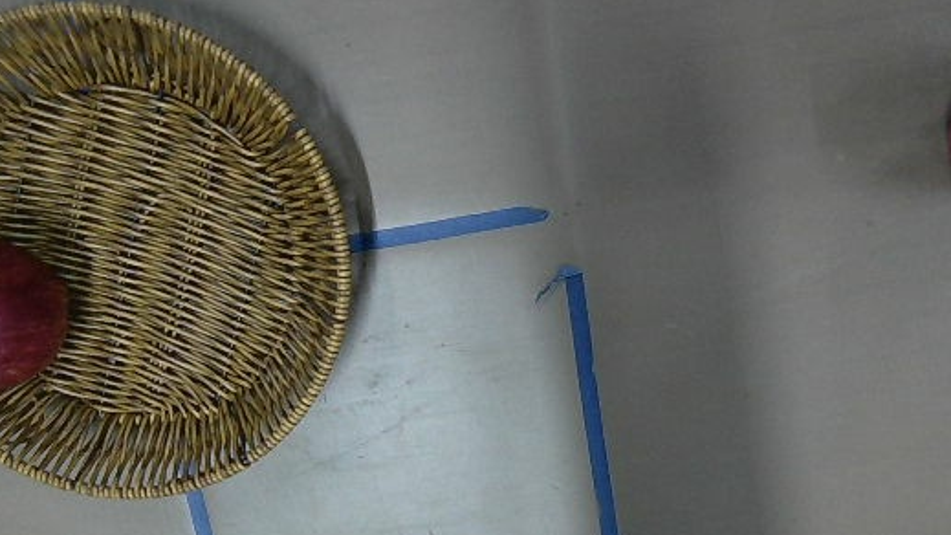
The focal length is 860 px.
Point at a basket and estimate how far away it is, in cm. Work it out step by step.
Position in the image: (88, 132)
Edge pixels: (125, 8), (125, 497)
Size in pixels = 497 - 8 = 489 px
Physical size ≈ 25.4 cm
Distance from the camera = focal length × physical size / size in pixels = 860 × 25.4 / 489 = 44.7 cm
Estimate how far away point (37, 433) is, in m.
0.476
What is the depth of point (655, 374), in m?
0.487
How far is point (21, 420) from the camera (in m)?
0.476
